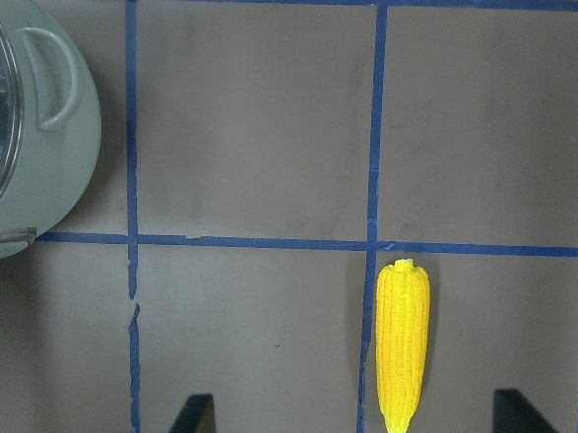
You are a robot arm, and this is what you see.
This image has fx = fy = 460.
1. The gripper tips — how far from the corn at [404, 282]? (in millimeters) No need to be exact. Tell me briefly.
Straight-line range from the fingertips to the corn: 272mm.
